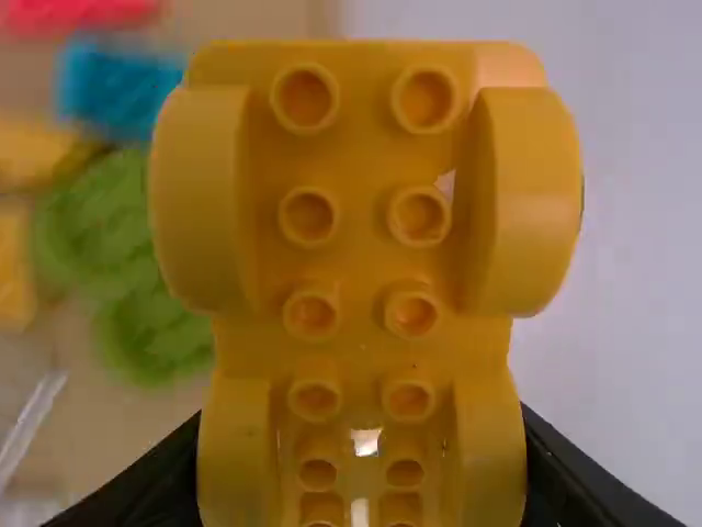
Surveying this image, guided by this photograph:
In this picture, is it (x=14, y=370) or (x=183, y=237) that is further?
(x=14, y=370)

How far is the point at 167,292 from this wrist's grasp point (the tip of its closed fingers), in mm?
115

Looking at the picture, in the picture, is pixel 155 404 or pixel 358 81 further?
pixel 155 404

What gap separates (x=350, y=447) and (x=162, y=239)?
0.050 metres

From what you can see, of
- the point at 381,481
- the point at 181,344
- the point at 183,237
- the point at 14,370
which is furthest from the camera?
the point at 14,370

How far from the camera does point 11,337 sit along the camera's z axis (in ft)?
0.656

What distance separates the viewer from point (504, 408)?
0.233 ft

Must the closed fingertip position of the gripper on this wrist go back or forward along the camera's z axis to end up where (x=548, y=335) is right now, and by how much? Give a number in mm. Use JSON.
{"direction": "forward", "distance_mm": 110}

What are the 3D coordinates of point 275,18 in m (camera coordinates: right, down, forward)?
(-0.036, -0.107, 0.183)

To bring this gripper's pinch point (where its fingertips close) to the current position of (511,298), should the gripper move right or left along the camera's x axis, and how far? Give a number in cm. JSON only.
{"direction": "right", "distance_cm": 2.2}

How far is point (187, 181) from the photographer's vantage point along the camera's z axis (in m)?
0.057

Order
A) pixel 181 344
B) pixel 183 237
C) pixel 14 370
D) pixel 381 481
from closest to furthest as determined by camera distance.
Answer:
pixel 183 237 < pixel 381 481 < pixel 181 344 < pixel 14 370

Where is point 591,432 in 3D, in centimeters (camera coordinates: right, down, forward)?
(11.5, 8.2, 21.2)

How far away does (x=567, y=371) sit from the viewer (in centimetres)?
20.7

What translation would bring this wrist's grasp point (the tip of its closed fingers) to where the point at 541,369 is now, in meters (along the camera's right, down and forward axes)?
(0.087, 0.015, 0.113)

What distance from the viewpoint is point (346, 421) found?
78mm

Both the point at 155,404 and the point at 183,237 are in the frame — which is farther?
the point at 155,404

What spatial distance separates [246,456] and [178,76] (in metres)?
0.156

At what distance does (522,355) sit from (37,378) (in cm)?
23.2

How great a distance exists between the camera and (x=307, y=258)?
0.069m

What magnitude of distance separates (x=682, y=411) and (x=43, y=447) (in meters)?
0.318

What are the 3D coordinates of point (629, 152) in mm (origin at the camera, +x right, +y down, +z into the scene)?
(122, -53, 193)

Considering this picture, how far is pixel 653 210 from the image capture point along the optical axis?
0.197 metres

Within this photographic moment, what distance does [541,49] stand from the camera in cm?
18.7

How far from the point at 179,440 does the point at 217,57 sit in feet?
0.198

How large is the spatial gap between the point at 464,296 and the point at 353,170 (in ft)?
0.087

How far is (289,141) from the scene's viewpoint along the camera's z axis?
6.3 cm
